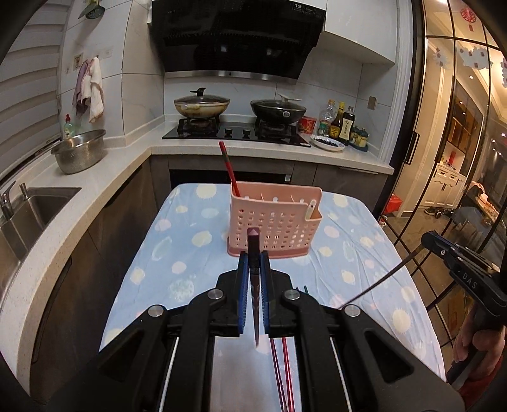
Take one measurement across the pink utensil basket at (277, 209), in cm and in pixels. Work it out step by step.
Physical span ≈ 15.6 cm
Edge pixels: (272, 257), (277, 184)
Span in the image = √((277 − 272)² + (257 − 184)²) = 73 px
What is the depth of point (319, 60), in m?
1.05
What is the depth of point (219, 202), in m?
0.55
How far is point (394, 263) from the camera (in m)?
0.42
